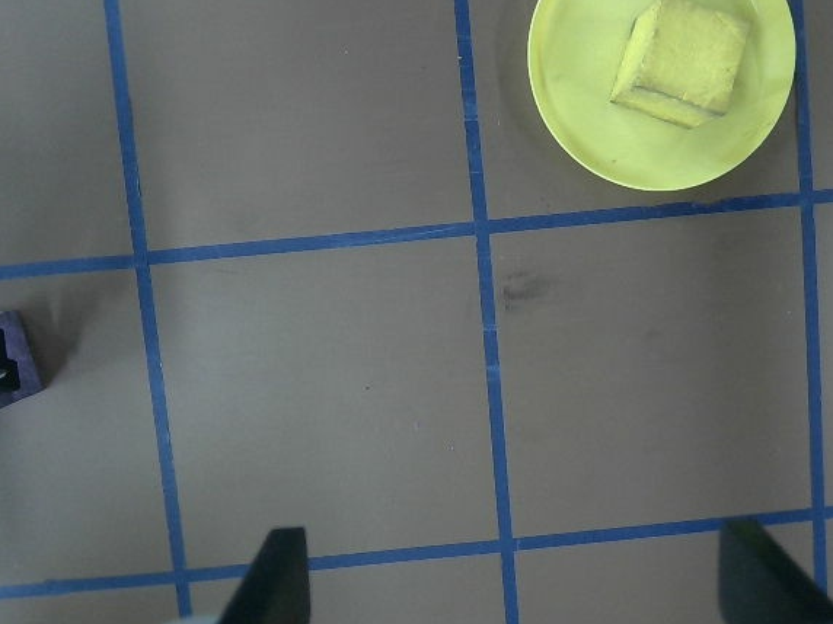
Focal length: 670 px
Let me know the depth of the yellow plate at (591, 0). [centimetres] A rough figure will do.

47 centimetres

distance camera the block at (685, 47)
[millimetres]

414 millimetres

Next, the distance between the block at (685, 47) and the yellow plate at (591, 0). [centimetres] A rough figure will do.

9 centimetres

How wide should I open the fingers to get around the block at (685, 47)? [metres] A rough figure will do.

0.07 metres

